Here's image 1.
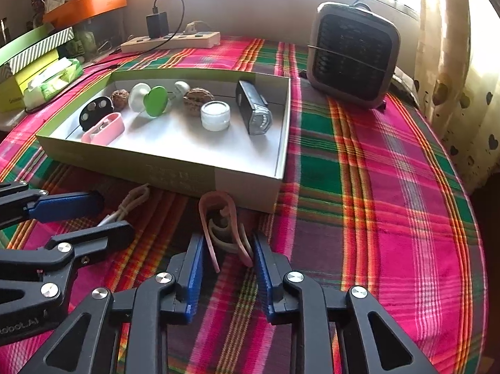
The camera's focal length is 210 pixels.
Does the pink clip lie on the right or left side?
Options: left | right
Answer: left
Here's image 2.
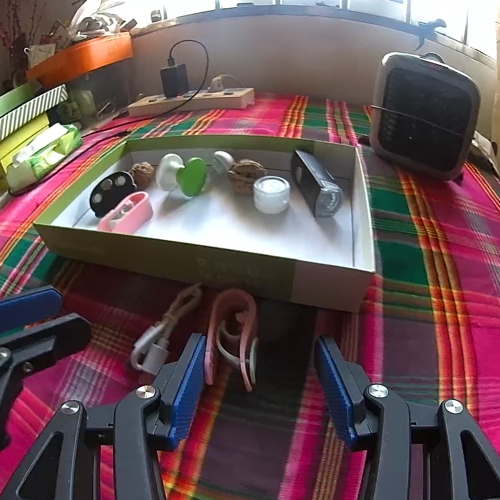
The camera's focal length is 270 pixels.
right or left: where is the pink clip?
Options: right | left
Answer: left
